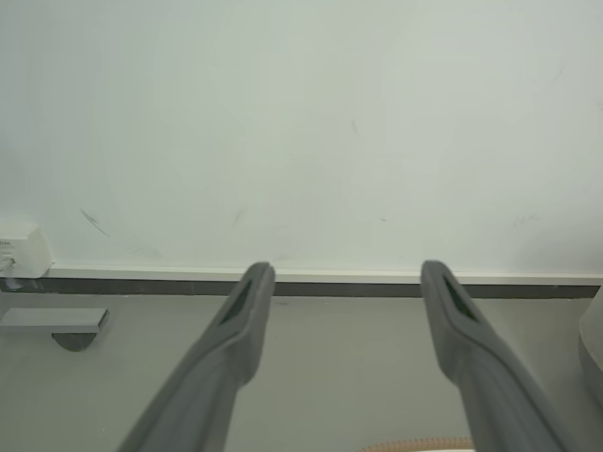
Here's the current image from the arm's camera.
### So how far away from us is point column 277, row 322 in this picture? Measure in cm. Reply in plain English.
76.0 cm from the camera.

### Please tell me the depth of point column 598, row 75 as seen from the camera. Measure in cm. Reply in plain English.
56.8 cm.

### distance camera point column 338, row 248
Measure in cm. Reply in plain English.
Around 76.1 cm.

